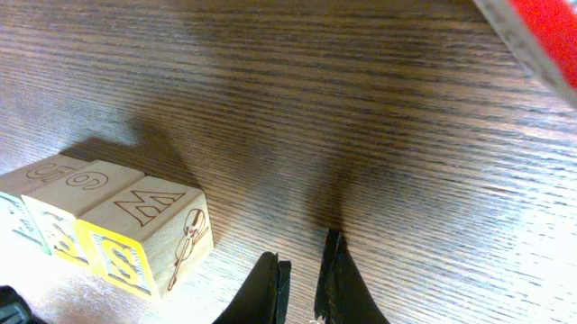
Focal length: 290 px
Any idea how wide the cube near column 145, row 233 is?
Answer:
About 4.4 centimetres.
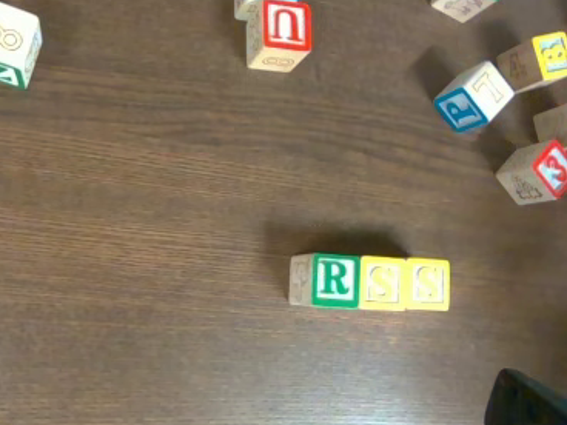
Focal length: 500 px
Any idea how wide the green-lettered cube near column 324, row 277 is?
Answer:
About 4.0 centimetres.
